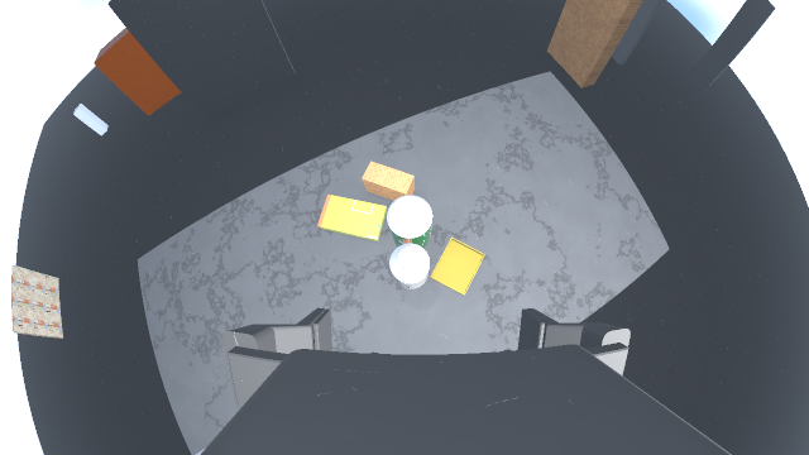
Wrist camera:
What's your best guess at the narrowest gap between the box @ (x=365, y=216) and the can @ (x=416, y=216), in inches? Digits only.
1

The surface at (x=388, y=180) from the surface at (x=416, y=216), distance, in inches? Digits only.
5

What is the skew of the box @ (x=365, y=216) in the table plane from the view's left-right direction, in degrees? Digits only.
13

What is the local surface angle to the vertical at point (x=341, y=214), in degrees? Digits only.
90

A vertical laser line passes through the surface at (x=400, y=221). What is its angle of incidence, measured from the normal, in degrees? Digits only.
0

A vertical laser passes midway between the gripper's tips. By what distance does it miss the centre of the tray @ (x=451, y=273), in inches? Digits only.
5

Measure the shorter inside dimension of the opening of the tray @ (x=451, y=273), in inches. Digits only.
3

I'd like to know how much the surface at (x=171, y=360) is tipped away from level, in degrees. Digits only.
0

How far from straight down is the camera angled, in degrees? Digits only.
17

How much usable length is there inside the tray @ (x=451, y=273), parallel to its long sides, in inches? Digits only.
3

